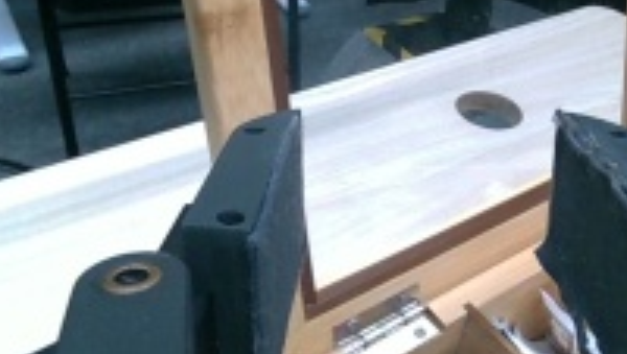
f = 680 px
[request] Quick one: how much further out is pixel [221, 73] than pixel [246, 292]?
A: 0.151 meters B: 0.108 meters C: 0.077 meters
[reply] B: 0.108 meters
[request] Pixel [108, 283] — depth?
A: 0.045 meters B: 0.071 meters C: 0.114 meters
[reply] B: 0.071 meters
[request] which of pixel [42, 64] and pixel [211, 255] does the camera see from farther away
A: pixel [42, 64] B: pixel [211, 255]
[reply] A: pixel [42, 64]
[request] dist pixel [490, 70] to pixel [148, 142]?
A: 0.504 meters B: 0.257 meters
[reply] B: 0.257 meters
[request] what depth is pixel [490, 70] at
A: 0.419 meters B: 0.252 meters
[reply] B: 0.252 meters
